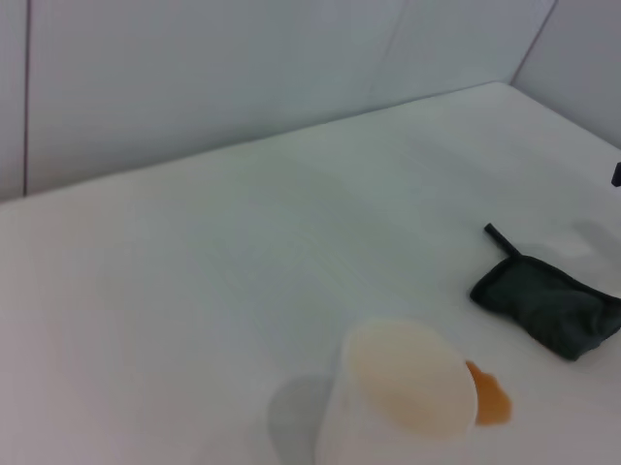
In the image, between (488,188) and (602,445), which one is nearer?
(602,445)

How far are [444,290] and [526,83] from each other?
23.97 inches

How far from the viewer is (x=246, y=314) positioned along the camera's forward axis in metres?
0.412

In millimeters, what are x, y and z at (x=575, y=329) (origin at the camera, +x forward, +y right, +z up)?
(478, 218, -76)

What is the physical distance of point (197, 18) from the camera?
1.533 feet

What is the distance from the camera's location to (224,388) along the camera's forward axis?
361mm

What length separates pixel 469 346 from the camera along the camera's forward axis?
0.453 meters

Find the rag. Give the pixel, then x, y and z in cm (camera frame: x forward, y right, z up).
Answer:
[549, 306], at (48.6, 20.0, -5.8)

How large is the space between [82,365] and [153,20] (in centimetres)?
25.4

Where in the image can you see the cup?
(408, 393)

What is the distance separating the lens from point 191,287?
416 mm

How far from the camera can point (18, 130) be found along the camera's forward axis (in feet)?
1.393

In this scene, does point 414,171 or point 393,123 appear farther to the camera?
point 393,123

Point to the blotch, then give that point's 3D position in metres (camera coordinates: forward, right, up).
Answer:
(491, 399), at (0.417, 0.131, -0.115)

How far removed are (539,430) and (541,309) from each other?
0.359 ft

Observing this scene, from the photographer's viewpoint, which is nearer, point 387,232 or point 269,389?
point 269,389

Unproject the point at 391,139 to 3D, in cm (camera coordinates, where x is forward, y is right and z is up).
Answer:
(68.3, 10.1, 11.1)

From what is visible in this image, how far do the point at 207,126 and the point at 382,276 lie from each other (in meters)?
0.217

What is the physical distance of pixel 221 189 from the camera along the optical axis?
0.514 meters

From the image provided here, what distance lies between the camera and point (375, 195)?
58.1cm
